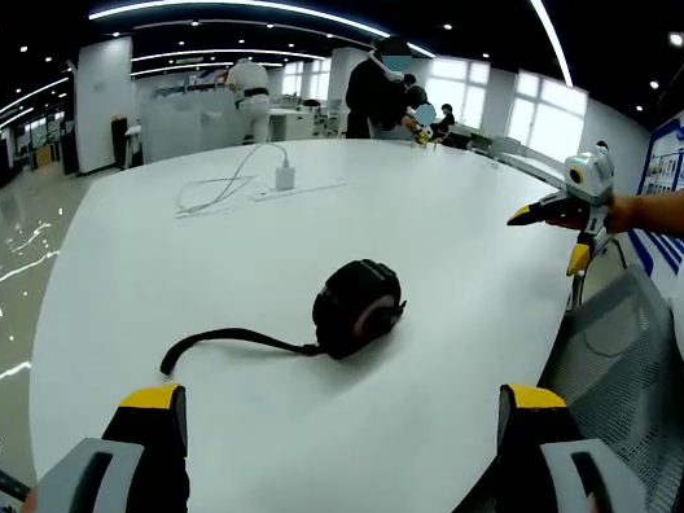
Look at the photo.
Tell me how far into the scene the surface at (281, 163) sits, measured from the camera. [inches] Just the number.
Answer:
32.1
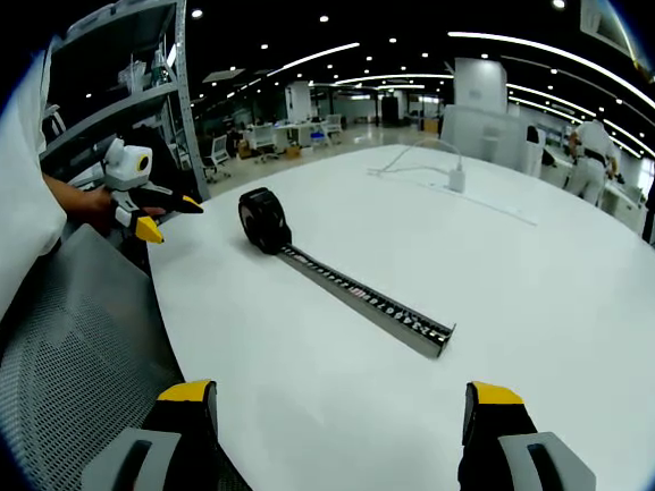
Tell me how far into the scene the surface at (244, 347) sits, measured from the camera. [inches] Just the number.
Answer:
7.7
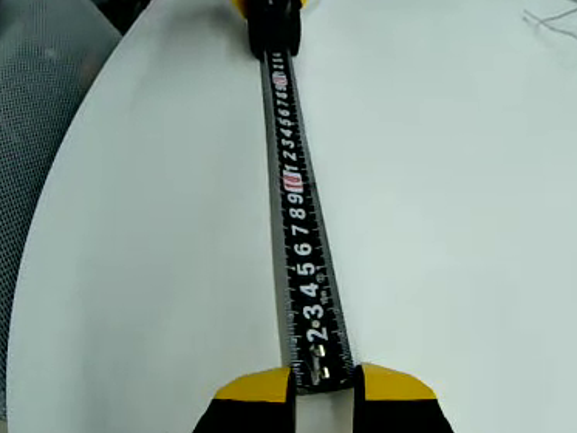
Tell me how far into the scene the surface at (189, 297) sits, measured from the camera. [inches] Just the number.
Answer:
5.8
